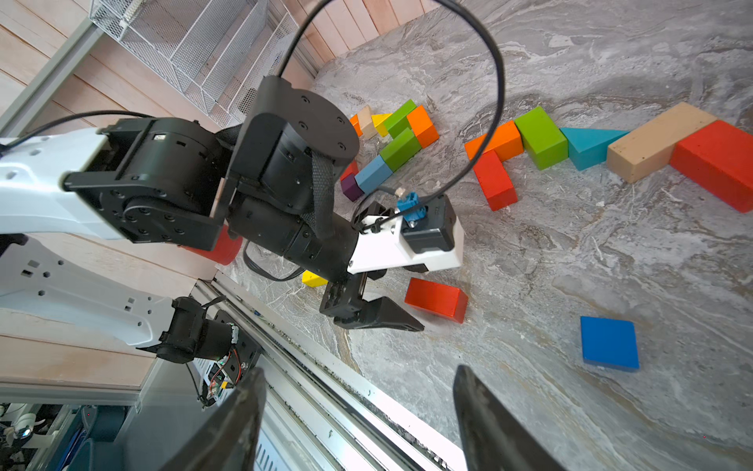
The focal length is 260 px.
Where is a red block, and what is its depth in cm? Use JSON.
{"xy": [443, 300], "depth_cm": 28.1}
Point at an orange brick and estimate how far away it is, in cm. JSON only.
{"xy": [419, 120], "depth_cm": 42.5}
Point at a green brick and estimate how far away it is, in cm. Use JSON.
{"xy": [545, 141], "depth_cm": 28.6}
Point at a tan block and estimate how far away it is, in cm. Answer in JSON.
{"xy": [639, 154], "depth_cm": 23.2}
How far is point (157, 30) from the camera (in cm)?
57.2
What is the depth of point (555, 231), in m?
0.271
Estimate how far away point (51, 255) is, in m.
0.296
